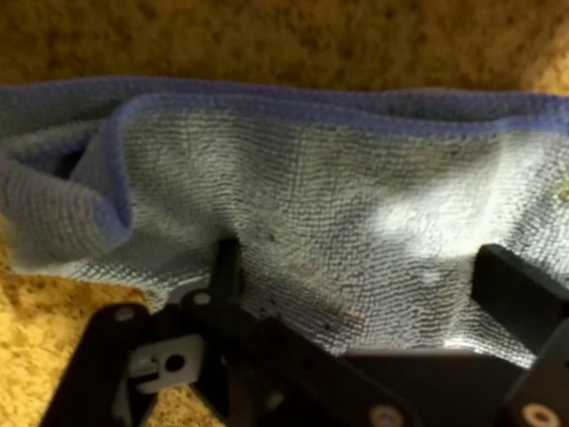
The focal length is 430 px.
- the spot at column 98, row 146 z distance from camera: 13.5 centimetres
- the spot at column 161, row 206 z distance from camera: 14.9 centimetres
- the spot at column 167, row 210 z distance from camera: 15.0 centimetres
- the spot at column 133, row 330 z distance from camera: 10.0 centimetres
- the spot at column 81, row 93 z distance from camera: 13.5 centimetres
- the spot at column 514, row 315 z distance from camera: 13.7 centimetres
